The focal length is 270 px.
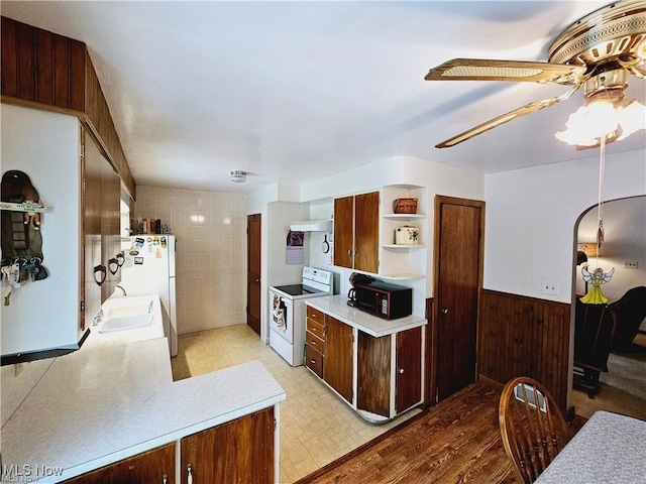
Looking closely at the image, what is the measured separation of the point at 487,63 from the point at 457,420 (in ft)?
8.96

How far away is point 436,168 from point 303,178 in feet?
5.13

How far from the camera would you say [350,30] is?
0.86 metres

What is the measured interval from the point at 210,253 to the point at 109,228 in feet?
10.4

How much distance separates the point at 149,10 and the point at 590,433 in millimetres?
2381

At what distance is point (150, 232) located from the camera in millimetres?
3660

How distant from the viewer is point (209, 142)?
2008 mm

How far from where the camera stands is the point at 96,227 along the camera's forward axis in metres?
1.12

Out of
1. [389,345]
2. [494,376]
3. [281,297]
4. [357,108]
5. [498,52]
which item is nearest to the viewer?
[498,52]

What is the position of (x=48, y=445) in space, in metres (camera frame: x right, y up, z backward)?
(-1.02, -0.75, -1.01)

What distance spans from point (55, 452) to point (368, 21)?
71.2 inches

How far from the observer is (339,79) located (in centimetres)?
114

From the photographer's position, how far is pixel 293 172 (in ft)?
9.96

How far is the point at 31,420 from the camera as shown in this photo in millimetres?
1142

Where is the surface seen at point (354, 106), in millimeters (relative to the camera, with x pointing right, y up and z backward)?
(162, 691, -1390)

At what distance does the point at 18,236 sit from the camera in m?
0.82

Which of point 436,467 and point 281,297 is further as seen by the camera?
point 281,297

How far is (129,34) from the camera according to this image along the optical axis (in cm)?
89

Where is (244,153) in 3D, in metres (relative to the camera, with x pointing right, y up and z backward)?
(-0.66, 0.74, -2.29)

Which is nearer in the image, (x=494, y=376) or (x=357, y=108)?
(x=357, y=108)

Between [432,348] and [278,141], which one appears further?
[432,348]

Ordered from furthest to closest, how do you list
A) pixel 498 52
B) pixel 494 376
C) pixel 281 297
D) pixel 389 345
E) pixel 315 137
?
1. pixel 281 297
2. pixel 494 376
3. pixel 389 345
4. pixel 315 137
5. pixel 498 52

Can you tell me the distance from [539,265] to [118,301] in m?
4.40
